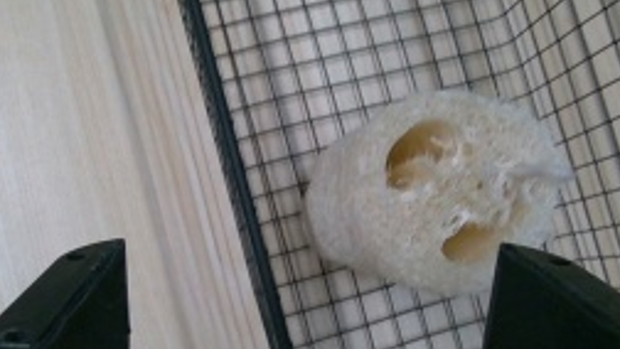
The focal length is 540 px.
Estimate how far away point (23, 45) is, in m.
0.23
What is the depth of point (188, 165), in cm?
23.0
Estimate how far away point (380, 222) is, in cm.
15.9
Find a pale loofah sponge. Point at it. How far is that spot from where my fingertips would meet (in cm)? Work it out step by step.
Where the fingertips would meet: pixel (296, 274), depth ~ 11.2 cm
Pale loofah sponge: pixel (434, 185), depth ~ 15.7 cm
Ahead = object depth - fingertip depth = 15.7 - 11.2 = 4.5 cm
Right of the fingertips ~ 4.4 cm
Down from the fingertips ~ -2.3 cm
Straight-line distance = sqrt(ahead**2 + right**2 + down**2) = sqrt(4.5**2 + 4.4**2 + (-2.3)**2) = 6.7 cm
